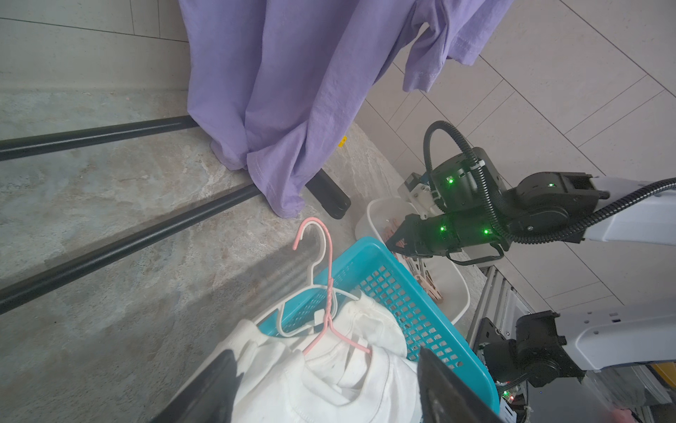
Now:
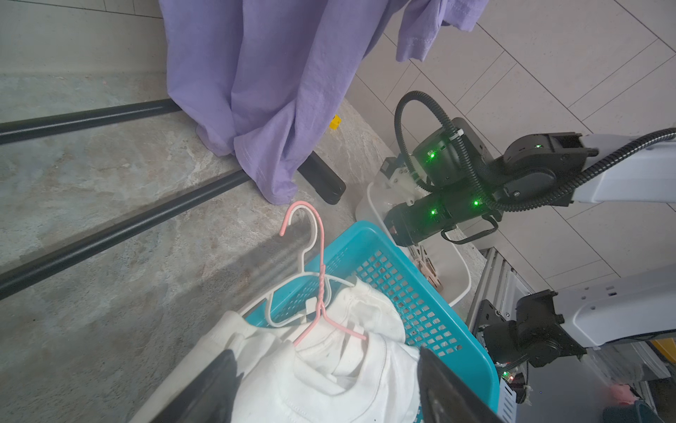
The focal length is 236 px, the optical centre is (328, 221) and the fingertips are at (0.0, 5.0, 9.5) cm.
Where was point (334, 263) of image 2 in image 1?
[339, 277]
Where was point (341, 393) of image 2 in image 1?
[346, 404]
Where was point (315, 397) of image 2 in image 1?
[322, 406]
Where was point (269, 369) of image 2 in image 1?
[280, 377]
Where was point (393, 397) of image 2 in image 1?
[395, 410]
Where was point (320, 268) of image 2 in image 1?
[328, 281]
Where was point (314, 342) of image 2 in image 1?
[321, 353]
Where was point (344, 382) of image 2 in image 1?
[349, 394]
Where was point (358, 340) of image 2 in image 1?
[362, 353]
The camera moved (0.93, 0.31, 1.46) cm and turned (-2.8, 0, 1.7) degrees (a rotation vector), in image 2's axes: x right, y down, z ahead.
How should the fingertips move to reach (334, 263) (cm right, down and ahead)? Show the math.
In image 1: (339, 277)
Lens distortion: small
Corrected for the turn = (339, 277) rotated by (2.8, 0, -1.7) degrees = (340, 265)
Shift in x = 340 - 334 = 6 px, too small to triangulate
Depth by eye: about 31.1 cm
Right of the camera: about 0.7 cm
Down from the camera: about 5.2 cm
From the fingertips = (right, down, depth) - fingertips = (0.7, 5.2, 31.1) - (0.0, 5.0, 9.5) = (0.7, 0.2, 21.6) cm
Between the fingers? no
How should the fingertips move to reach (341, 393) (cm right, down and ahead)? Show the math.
In image 1: (346, 404)
Lens distortion: small
Corrected for the turn = (346, 404) rotated by (2.8, 0, -1.7) degrees = (350, 386)
Shift in x = 350 - 341 = 9 px, too small to triangulate
Depth by eye: about 21.2 cm
Right of the camera: about 1.2 cm
Down from the camera: about 14.5 cm
From the fingertips = (right, down, depth) - fingertips = (1.2, 14.5, 21.2) - (0.0, 5.0, 9.5) = (1.2, 9.5, 11.7) cm
Between the fingers? no
